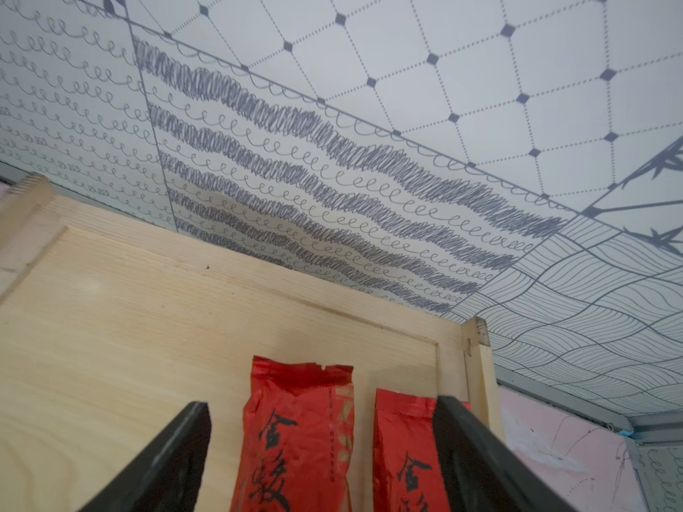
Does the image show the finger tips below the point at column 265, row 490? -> No
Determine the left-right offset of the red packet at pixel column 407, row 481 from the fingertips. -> Right by 4.0 cm
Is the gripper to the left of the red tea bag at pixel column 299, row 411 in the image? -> No
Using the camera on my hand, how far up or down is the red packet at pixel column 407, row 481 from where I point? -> Down by 6.1 cm
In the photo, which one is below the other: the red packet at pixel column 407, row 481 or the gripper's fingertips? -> The red packet at pixel column 407, row 481
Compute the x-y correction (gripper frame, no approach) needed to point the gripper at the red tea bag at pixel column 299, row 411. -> Left by 1.0 cm, then down by 3.3 cm
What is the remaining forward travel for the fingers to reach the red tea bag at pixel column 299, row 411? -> 2.5 cm
